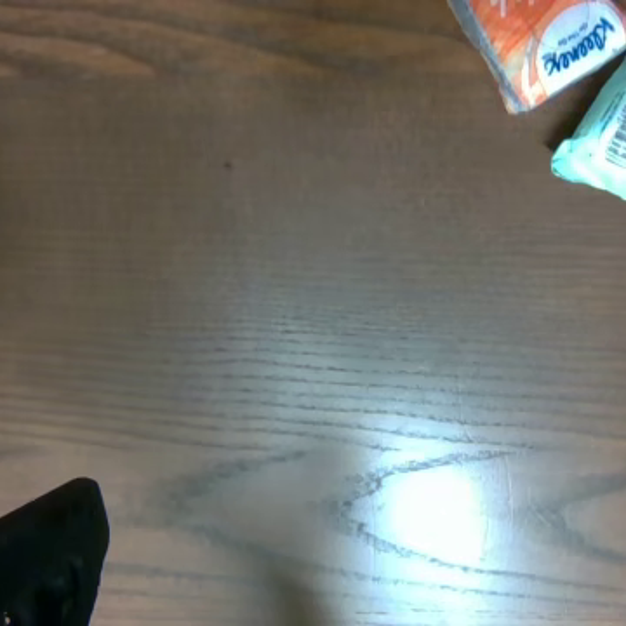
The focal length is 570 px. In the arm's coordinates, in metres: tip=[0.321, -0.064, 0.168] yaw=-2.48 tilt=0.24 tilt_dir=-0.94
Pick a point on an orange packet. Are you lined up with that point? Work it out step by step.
Orange packet: pixel (545, 40)
Spot straight below the gripper: (368, 304)
Gap right in the image ≈ 0.064 m
Gap up in the image ≈ 0.108 m
Image right, in the arm's axes = (cos(yaw), sin(yaw)) = (cos(-2.48), sin(-2.48)) = (-0.789, -0.614)
Image up, in the arm's axes = (-sin(yaw), cos(yaw)) = (0.614, -0.789)
Move = gap right × image right + gap up × image up = 0.064 × (-0.789, -0.614) + 0.108 × (0.614, -0.789) = (0.016, -0.125) m
Target = tip + move = (0.321, -0.064) + (0.016, -0.125) = (0.337, -0.189) m
Length of the move = √(0.016² + (-0.125)²) = 0.126 m
Lined up (within 0.02 m)? 0.126 ≥ 0.02, so no
